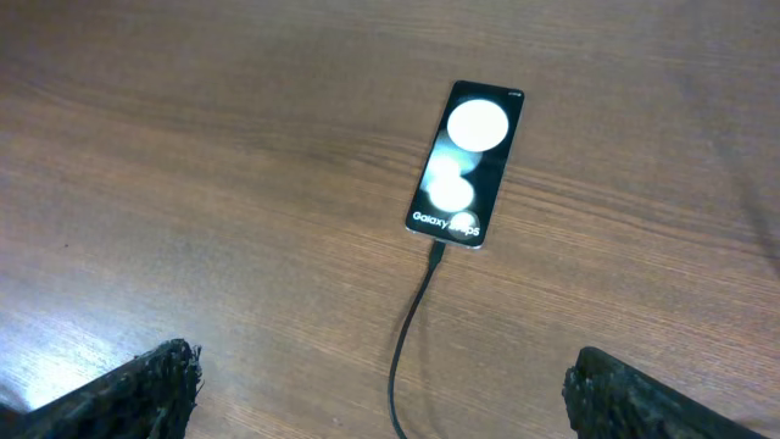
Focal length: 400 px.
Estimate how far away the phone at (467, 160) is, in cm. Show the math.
Actual size: about 7.0 cm
Edge pixels: (430, 150), (503, 171)
Size in pixels = sqrt((503 - 430)^2 + (171 - 150)^2) = 76 px
Distance from the camera = focal length * actual size / size in pixels = 400 * 7.0 / 76 = 36.8 cm
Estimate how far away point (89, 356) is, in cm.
36.5
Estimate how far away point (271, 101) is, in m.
0.44
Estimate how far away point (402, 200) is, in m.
0.37
